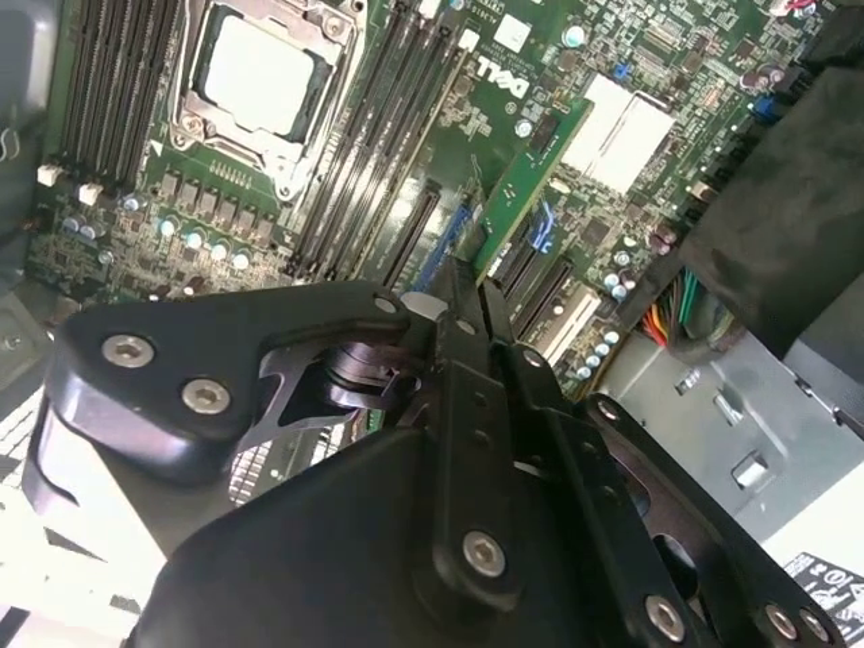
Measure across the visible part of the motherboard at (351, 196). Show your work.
Real size ≈ 34.7 cm
Endpoints: (37, 196), (706, 196)
Size in pixels = 706 - 37 = 669 px
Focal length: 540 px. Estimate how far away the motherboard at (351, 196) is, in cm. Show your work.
Depth = focal length * real size / size in pixels = 540 * 34.7 / 669 = 28.0 cm
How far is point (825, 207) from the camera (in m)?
0.19
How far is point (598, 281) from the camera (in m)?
0.30
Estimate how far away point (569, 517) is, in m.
0.08
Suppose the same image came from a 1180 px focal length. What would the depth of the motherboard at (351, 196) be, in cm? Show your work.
Depth = focal length * real size / size in pixels = 1180 * 34.7 / 669 = 61.2 cm
